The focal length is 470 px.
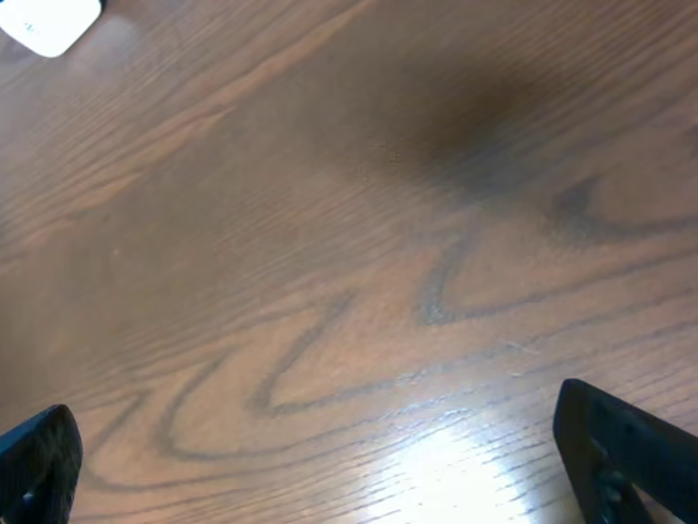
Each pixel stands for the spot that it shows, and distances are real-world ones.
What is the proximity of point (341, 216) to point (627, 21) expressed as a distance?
202 millimetres

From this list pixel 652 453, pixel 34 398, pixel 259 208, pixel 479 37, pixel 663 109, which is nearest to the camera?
pixel 652 453

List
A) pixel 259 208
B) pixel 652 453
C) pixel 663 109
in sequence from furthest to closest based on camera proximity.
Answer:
pixel 259 208
pixel 663 109
pixel 652 453

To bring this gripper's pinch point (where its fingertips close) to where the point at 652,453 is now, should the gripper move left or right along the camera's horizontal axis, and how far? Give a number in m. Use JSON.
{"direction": "right", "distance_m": 0.054}

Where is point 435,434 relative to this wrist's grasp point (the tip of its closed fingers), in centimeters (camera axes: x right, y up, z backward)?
(6.2, -7.1, -19.9)

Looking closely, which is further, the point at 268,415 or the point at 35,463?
the point at 268,415

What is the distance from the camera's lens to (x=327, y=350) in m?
0.324

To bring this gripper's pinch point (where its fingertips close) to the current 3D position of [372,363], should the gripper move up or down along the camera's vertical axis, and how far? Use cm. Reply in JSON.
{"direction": "down", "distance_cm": 3.2}

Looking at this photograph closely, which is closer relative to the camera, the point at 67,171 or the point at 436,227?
the point at 436,227

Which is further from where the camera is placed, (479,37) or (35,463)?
(479,37)

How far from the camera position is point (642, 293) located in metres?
0.267

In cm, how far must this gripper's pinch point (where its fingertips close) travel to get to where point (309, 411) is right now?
23.9

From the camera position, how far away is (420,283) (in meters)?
0.307

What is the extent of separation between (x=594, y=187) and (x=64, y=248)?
1.431 feet

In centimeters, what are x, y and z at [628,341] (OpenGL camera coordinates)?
(14.8, -4.2, -26.6)

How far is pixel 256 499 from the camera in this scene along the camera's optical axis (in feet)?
1.080

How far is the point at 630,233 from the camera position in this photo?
27.2 centimetres

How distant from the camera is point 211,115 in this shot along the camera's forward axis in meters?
0.382

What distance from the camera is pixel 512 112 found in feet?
0.987

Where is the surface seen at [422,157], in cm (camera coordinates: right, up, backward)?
(4.7, 6.8, -31.7)

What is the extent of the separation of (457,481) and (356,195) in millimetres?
190

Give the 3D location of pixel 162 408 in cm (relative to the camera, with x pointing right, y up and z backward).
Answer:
(-15.0, -11.8, -36.6)

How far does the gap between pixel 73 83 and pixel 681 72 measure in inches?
19.59

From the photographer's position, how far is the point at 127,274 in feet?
1.295

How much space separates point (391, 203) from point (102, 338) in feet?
0.912

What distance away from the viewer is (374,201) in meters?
0.324

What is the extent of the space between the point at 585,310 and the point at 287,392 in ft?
0.636
